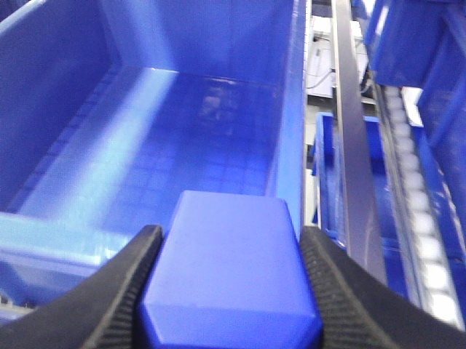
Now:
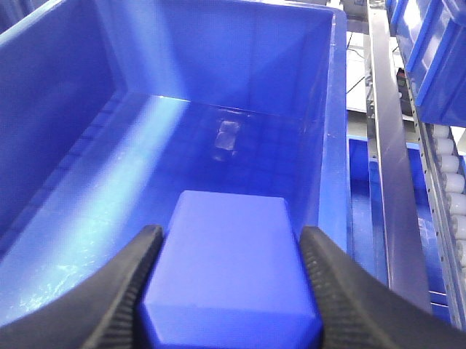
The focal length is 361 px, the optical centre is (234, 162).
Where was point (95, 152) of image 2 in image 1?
[98, 115]
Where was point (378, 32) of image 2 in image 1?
[341, 12]
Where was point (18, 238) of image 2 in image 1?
[41, 180]
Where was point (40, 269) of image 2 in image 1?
[63, 201]
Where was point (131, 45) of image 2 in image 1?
[125, 23]
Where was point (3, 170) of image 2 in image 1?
[26, 123]
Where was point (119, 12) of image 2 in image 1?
out of view
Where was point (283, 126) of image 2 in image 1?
[260, 91]
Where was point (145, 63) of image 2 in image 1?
[138, 39]
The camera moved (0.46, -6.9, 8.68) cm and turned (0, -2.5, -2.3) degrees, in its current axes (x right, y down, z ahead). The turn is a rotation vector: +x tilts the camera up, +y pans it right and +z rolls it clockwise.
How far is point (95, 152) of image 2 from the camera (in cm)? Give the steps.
In image 1: (98, 115)
Lens distortion: small
With the camera's turn undone = (98, 115) rotated by (0, 2.5, 2.3) degrees = (118, 111)
Disparity in y = 111 - 152 = -41 px
Pixels from centre = 111 - 162 = -51 px
Depth = (focal length * move down - pixels from centre * move ahead) / disparity = (361 * (-6.9) - (-51) * 8.68) / (-41) = (-2490.9 - (-442.68)) / (-41) = -2048.22 / (-41) = 50.0 cm
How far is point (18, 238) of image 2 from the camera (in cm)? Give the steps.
In image 1: (41, 180)
Lens distortion: small
With the camera's turn undone = (41, 180) rotated by (0, 2.5, 2.3) degrees = (60, 172)
Disparity in y = 172 - 238 = -66 px
Pixels from centre = 172 - 162 = 10 px
Depth = (focal length * move down - pixels from centre * move ahead) / disparity = (361 * (-6.9) - 10 * 8.68) / (-66) = (-2490.9 - 86.8) / (-66) = -2577.7 / (-66) = 39.1 cm
